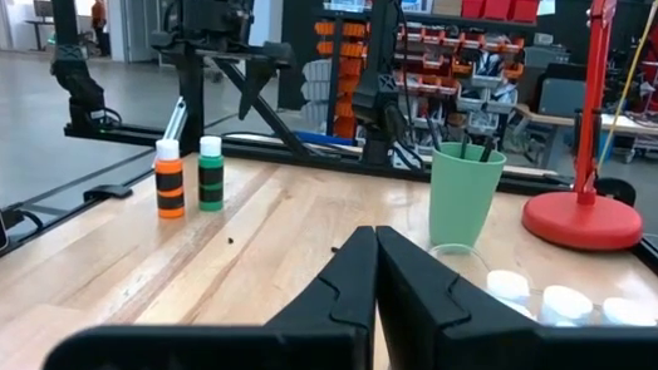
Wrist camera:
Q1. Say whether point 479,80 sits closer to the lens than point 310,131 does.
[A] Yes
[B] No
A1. [A] Yes

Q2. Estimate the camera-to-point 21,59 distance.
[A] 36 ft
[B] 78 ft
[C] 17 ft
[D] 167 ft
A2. [C] 17 ft

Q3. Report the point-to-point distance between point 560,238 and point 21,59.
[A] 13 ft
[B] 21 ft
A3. [B] 21 ft

